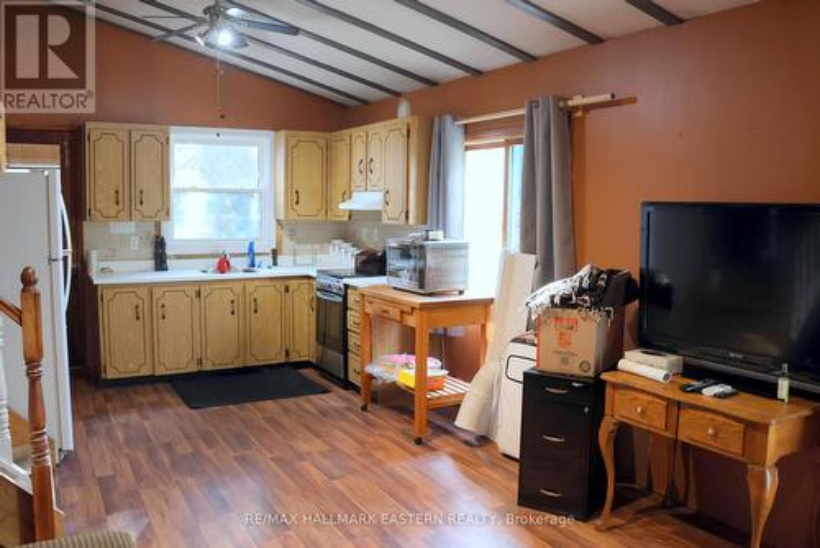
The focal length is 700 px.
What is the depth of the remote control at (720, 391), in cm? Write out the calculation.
Edges: (701, 390), (736, 390)
True size parallel to the image plane ≈ 14.1 cm
Apparent size = 736 − 701 = 35 px
Depth = focal length × true size ÷ apparent size = 700 × 14.1 ÷ 35 = 282.0 cm
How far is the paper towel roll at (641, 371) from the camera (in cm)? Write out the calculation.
Edges: (617, 363), (670, 378)
True size parallel to the image plane ≈ 23.9 cm
Apparent size = √((670 − 617)² + (378 − 363)²) = 55 px
Depth = focal length × true size ÷ apparent size = 700 × 23.9 ÷ 55 = 304.2 cm
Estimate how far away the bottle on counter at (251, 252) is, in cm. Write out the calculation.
Edges: (250, 240), (251, 269)
True size parallel to the image plane ≈ 26.0 cm
Apparent size = √((251 − 250)² + (269 − 240)²) = 29 px
Depth = focal length × true size ÷ apparent size = 700 × 26.0 ÷ 29 = 627.6 cm
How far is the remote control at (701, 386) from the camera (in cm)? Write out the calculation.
Edges: (682, 390), (716, 381)
True size parallel to the image plane ≈ 14.5 cm
Apparent size = √((716 − 682)² + (390 − 381)²) = 35 px
Depth = focal length × true size ÷ apparent size = 700 × 14.5 ÷ 35 = 290.0 cm
